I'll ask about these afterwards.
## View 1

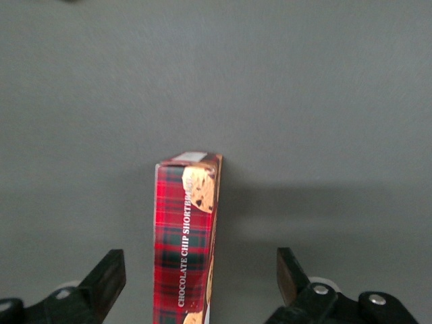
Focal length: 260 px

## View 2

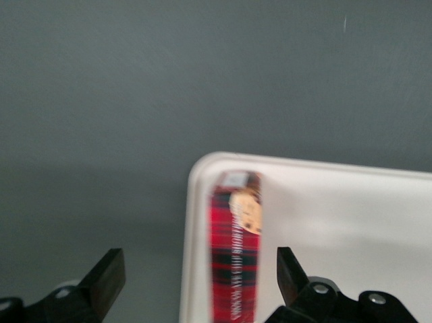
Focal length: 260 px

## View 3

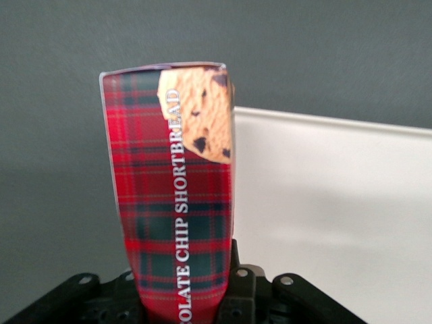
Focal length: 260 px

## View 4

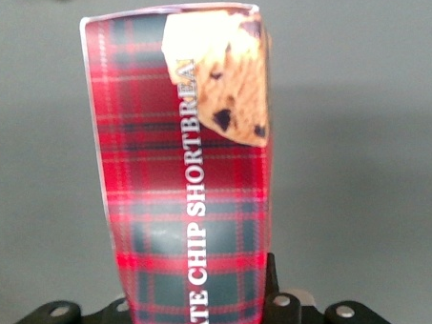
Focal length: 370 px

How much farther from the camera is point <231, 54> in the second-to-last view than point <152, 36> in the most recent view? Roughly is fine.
142 mm.
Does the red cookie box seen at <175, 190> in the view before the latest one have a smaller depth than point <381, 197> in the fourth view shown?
Yes.
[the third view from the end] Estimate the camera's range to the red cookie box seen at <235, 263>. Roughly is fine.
172 mm.
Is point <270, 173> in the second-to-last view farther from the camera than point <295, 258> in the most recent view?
No.
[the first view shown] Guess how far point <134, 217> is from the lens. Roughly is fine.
256 mm.
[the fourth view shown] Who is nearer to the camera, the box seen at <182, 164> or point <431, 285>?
The box seen at <182, 164>.
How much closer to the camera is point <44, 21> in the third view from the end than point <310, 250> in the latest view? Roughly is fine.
150 mm.
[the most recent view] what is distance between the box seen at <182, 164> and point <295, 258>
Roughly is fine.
341 mm.
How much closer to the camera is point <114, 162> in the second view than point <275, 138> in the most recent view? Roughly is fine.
96 mm.
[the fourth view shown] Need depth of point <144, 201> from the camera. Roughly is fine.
82 mm.
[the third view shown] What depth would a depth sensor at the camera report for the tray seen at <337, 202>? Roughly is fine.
235 mm.
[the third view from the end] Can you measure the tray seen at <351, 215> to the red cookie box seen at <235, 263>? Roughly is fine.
127 mm.
